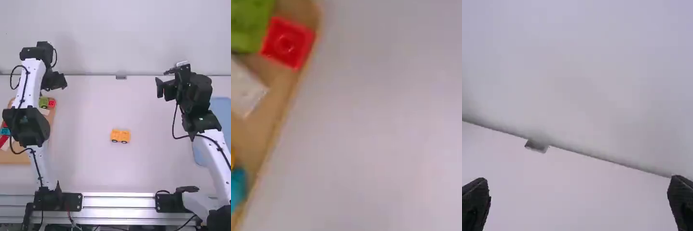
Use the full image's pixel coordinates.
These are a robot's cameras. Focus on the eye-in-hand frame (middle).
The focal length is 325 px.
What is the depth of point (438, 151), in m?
0.279
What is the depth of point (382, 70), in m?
0.265
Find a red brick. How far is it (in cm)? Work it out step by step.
Location: (287, 42)
Opposite edges: (267, 34), (309, 52)
Apparent span = √((309 - 267)² + (52 - 34)²) = 46 px
Physical span ≈ 3.4 cm
Distance from the camera = focal length × physical span / apparent span = 325 × 3.4 / 46 = 24.0 cm
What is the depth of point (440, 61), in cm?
26.0
